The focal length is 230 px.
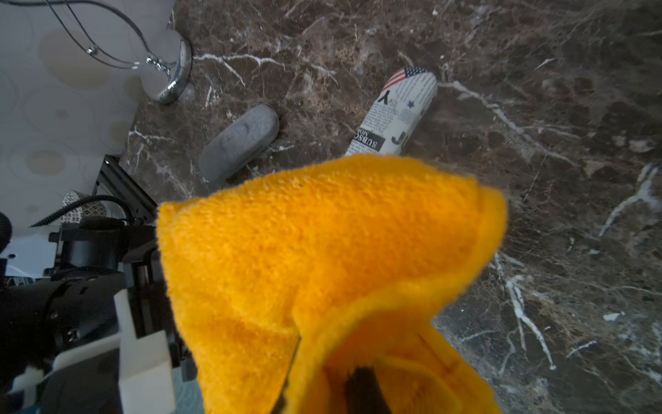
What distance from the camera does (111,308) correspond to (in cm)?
17.5

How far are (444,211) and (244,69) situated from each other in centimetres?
46.2

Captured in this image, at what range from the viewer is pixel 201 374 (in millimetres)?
86

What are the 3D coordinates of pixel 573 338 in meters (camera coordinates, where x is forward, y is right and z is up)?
(0.220, 0.232, -0.118)

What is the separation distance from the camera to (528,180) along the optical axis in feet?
0.793

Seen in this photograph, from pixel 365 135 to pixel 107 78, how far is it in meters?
0.637

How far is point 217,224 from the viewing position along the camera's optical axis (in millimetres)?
74

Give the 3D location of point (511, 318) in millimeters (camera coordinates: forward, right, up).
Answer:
(240, 188, -109)

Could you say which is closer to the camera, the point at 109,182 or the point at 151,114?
the point at 151,114

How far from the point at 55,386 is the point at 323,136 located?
1.036 feet

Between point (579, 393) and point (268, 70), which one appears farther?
point (268, 70)

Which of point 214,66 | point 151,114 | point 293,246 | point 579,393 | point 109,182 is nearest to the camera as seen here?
point 293,246

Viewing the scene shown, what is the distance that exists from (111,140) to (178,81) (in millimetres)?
280

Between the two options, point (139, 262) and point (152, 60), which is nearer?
point (139, 262)

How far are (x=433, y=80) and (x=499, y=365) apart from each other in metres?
0.292

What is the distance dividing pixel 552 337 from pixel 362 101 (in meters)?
0.324

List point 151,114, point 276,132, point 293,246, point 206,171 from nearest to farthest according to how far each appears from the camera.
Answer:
1. point 293,246
2. point 276,132
3. point 206,171
4. point 151,114

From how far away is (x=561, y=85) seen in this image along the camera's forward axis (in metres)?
0.236

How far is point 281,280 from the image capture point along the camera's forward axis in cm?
7.1

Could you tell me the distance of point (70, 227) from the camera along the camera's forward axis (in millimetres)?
348

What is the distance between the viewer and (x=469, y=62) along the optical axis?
0.892 feet

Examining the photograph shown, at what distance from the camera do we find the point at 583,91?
0.751ft

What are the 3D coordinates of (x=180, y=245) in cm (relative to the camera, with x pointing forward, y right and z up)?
(7.8, -5.1, -1.3)
